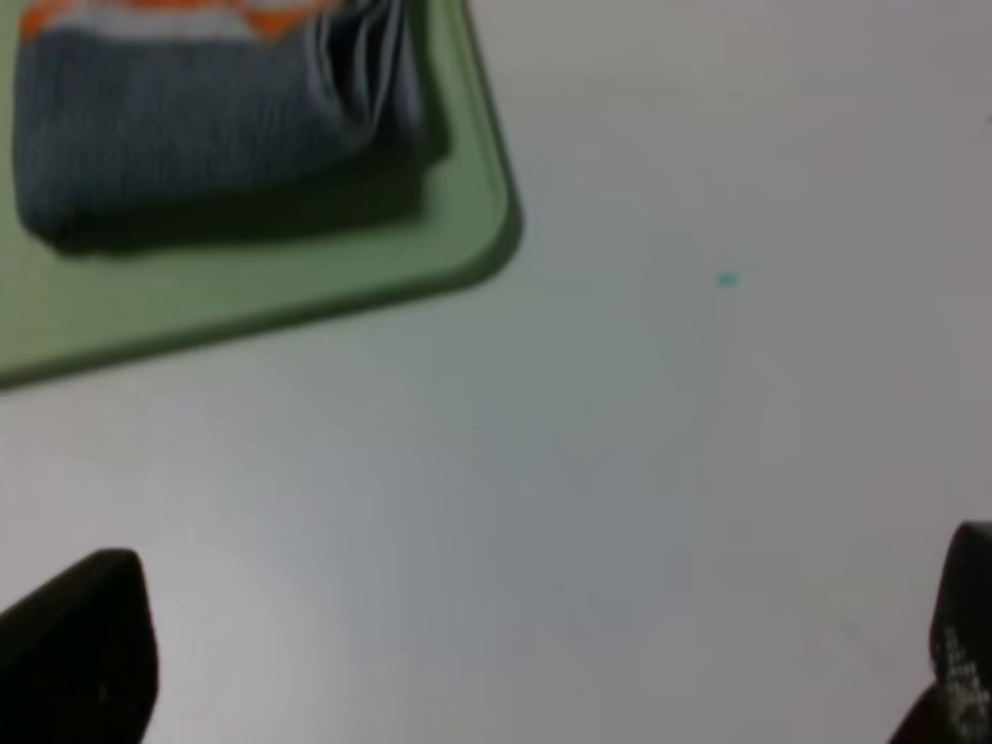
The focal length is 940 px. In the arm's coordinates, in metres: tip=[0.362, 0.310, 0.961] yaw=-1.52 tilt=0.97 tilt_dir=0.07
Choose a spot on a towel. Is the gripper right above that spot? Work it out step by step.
Towel: at (152, 101)
Where the gripper would land: below the picture
Offset right in the picture ≈ -0.136 m
Offset up in the picture ≈ 0.236 m
Picture right, in the arm's axes = (cos(yaw), sin(yaw)) = (cos(-1.52), sin(-1.52)) = (0.051, -0.999)
Picture up, in the arm's axes = (-sin(yaw), cos(yaw)) = (0.999, 0.051)
Move = offset right · picture right + offset up · picture up = -0.136 · (0.051, -0.999) + 0.236 · (0.999, 0.051) = (0.229, 0.148) m
Target = tip + move = (0.362, 0.310) + (0.229, 0.148) = (0.591, 0.458) m
Length of the move = √(0.229² + 0.148²) = 0.273 m
Lined up (within 0.02 m)? 0.273 ≥ 0.02, so no
